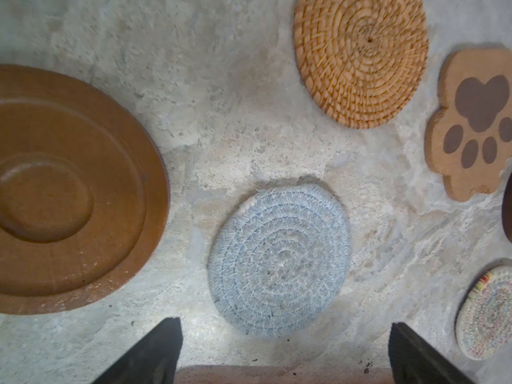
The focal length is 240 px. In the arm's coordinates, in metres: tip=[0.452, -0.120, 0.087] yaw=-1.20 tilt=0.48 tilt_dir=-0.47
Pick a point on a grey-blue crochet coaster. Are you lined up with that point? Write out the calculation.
Grey-blue crochet coaster: at (279, 261)
Going straight down, the gripper lands at: (244, 257)
Error right in the picture ≈ 0.024 m
Error up in the picture ≈ -0.006 m
Picture right, in the arm's axes = (cos(yaw), sin(yaw)) = (cos(-1.20), sin(-1.20)) = (0.362, -0.932)
Picture up, in the arm's axes = (-sin(yaw), cos(yaw)) = (0.932, 0.362)
Move = error right · picture right + error up · picture up = 0.024 · (0.362, -0.932) + (-0.006) · (0.932, 0.362) = (0.003, -0.025) m
Goal = tip + move = (0.452, -0.120) + (0.003, -0.025) = (0.455, -0.145) m
Distance to move = √(0.003² + (-0.025)²) = 0.025 m
Lined up (within 0.02 m)? 0.025 ≥ 0.02, so no
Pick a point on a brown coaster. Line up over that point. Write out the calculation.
Brown coaster: at (60, 197)
Going straight down, the gripper lands at: (244, 257)
Error right in the picture ≈ -0.090 m
Error up in the picture ≈ 0.044 m
Picture right, in the arm's axes = (cos(yaw), sin(yaw)) = (cos(-1.20), sin(-1.20)) = (0.362, -0.932)
Picture up, in the arm's axes = (-sin(yaw), cos(yaw)) = (0.932, 0.362)
Move = error right · picture right + error up · picture up = -0.090 · (0.362, -0.932) + 0.044 · (0.932, 0.362) = (0.008, 0.100) m
Goal = tip + move = (0.452, -0.120) + (0.008, 0.100) = (0.460, -0.020) m
Distance to move = √(0.008² + 0.100²) = 0.100 m
Already lined up (within 0.02 m)? 0.100 ≥ 0.02, so no
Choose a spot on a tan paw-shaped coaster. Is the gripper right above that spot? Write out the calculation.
Tan paw-shaped coaster: at (474, 130)
Going straight down, the gripper lands at: (244, 257)
Error right in the picture ≈ 0.205 m
Error up in the picture ≈ 0.082 m
Picture right, in the arm's axes = (cos(yaw), sin(yaw)) = (cos(-1.20), sin(-1.20)) = (0.362, -0.932)
Picture up, in the arm's axes = (-sin(yaw), cos(yaw)) = (0.932, 0.362)
Move = error right · picture right + error up · picture up = 0.205 · (0.362, -0.932) + 0.082 · (0.932, 0.362) = (0.151, -0.161) m
Goal = tip + move = (0.452, -0.120) + (0.151, -0.161) = (0.603, -0.281) m
Distance to move = √(0.151² + (-0.161)²) = 0.221 m
Lined up (within 0.02 m)? 0.221 ≥ 0.02, so no
